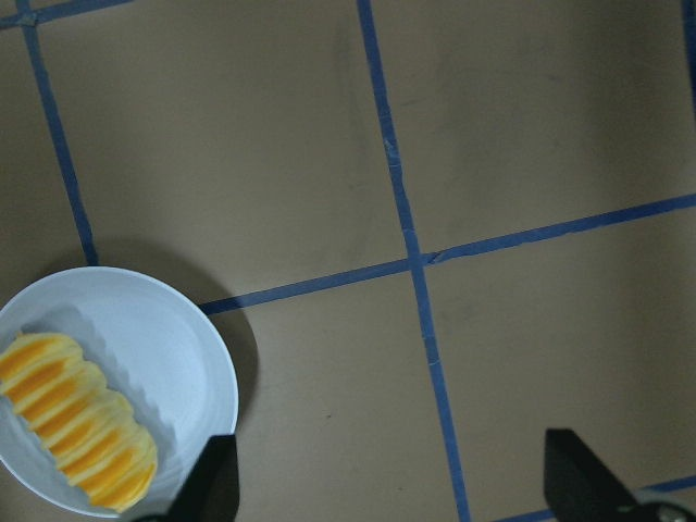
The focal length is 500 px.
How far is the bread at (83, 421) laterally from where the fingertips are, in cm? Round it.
Around 21 cm to the left.
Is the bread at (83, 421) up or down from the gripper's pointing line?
It's down in the gripper's frame.
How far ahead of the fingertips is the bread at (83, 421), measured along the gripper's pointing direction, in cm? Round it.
Approx. 20 cm.
